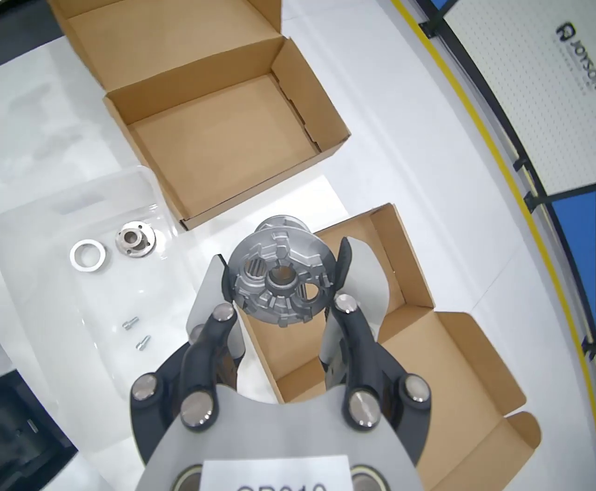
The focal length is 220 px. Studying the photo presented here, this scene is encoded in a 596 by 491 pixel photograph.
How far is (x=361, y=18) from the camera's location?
118.3cm

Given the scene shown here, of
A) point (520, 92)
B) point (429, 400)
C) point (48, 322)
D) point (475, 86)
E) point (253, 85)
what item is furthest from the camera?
point (475, 86)

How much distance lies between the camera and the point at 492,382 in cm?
34.1

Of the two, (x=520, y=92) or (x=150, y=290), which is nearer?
(x=150, y=290)

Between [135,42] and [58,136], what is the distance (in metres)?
0.192

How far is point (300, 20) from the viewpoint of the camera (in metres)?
1.080

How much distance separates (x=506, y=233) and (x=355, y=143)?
1.144 meters

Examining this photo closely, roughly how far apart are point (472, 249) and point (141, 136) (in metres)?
1.572

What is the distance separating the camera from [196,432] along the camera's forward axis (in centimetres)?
5.4

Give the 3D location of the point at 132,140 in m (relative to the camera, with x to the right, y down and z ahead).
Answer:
(-0.221, -0.148, 0.305)

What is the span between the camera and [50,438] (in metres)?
0.287

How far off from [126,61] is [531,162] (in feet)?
6.961

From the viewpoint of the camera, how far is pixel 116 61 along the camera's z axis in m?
0.315

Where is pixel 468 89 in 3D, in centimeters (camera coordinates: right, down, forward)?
(116.2, -102.7, 136.2)

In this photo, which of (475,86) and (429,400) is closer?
(429,400)

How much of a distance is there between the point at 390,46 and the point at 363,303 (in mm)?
1731

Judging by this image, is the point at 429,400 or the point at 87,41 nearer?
the point at 429,400

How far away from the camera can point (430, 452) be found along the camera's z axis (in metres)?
0.312

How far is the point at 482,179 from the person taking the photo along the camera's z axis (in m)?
1.328

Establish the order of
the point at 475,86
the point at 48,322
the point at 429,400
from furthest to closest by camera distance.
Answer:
the point at 475,86
the point at 48,322
the point at 429,400

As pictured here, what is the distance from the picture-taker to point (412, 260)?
1.342 ft

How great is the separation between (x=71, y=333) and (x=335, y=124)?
52.7cm

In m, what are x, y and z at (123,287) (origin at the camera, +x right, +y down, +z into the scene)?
(-0.254, 0.063, 0.338)
